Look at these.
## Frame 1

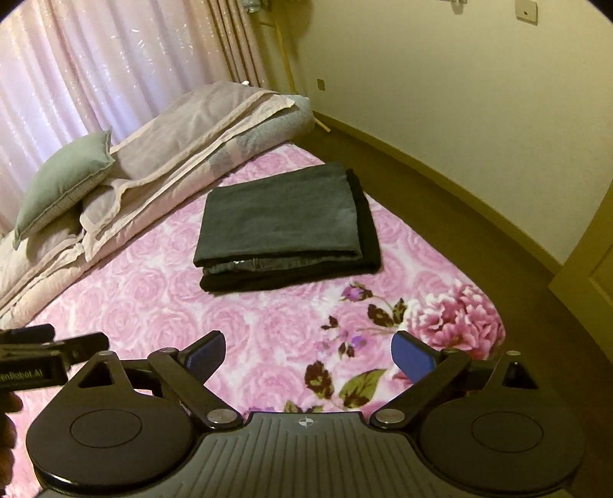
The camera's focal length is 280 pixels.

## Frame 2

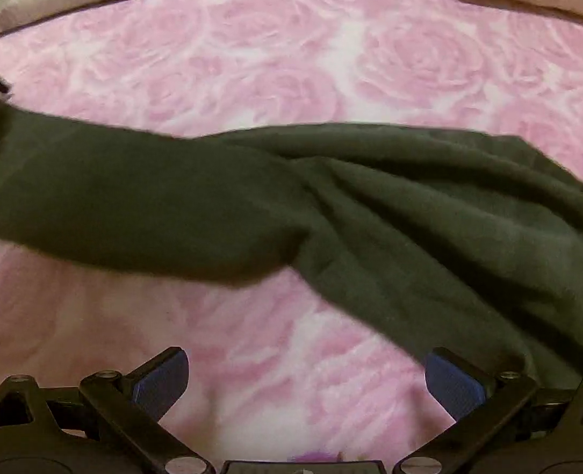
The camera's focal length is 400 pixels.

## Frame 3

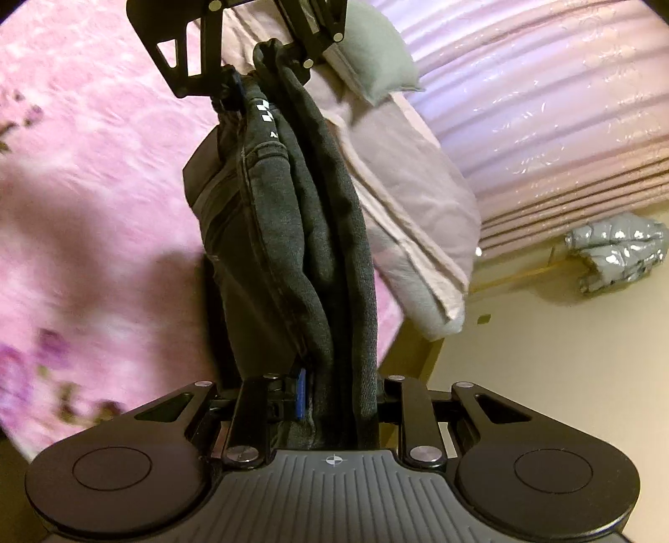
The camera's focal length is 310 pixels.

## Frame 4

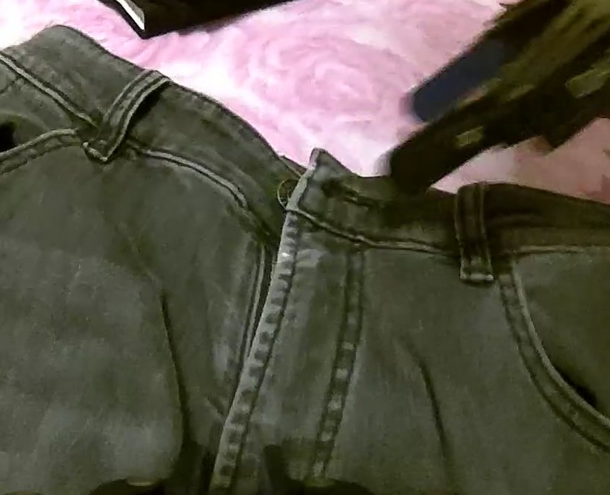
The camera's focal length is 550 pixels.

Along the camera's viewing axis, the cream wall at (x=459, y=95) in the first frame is 101.2 cm out.
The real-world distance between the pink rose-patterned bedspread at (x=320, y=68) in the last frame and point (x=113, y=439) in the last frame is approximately 23.0 cm.
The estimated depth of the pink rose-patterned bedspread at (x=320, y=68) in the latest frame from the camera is 30.3 cm.
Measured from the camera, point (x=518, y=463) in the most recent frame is 16.5 cm away.
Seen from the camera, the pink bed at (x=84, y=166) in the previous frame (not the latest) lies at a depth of 36.5 cm.
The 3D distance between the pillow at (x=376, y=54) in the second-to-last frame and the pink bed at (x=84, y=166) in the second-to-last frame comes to 69.5 cm.
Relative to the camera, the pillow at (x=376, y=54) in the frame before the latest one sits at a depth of 61.9 cm.
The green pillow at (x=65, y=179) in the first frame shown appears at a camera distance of 60.8 cm.
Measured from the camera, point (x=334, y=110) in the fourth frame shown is 28.4 cm away.
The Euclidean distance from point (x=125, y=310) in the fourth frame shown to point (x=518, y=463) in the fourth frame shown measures 14.1 cm.
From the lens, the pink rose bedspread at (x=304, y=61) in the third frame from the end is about 32.5 cm away.
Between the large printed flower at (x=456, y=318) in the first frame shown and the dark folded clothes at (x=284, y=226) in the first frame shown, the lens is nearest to the large printed flower.
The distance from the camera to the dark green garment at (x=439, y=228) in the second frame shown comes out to 18.6 cm.
